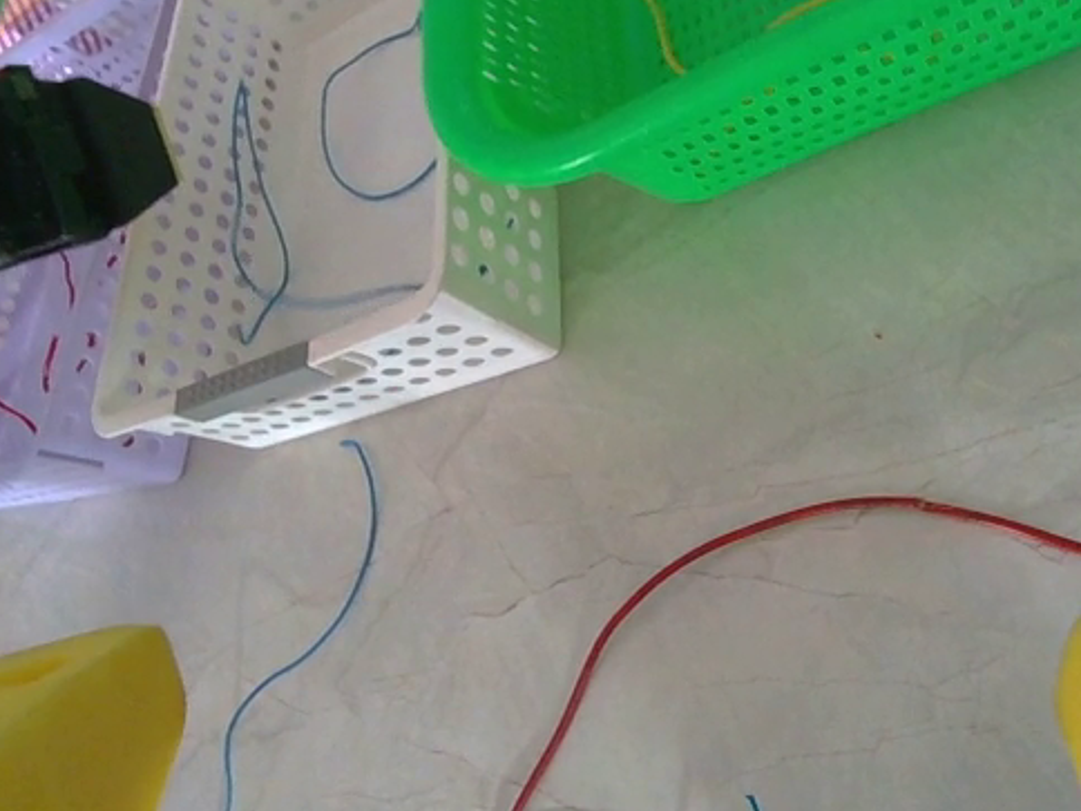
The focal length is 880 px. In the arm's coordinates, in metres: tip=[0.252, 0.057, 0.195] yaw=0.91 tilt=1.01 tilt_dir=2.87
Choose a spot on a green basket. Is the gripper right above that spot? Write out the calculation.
Green basket: at (903, 23)
Spot straight below the gripper: (972, 712)
Gap right in the picture ~ 0.029 m, after correcting for the viewing angle (in raw pixels, the point is left of the landing spot)
Gap up in the picture ~ 0.155 m
Picture right, in the arm's axes = (cos(yaw), sin(yaw)) = (cos(0.91), sin(0.91)) = (0.614, 0.790)
Picture up, in the arm's axes = (-sin(yaw), cos(yaw)) = (-0.790, 0.614)
Move = gap right * picture right + gap up * picture up = 0.029 * (0.614, 0.790) + 0.155 * (-0.790, 0.614) = (-0.105, 0.118) m
Goal = tip + move = (0.252, 0.057) + (-0.105, 0.118) = (0.147, 0.175) m
Distance to move = sqrt((-0.105)**2 + 0.118**2) = 0.158 m
Lined up (within 0.02 m)? 0.158 >= 0.02, so no
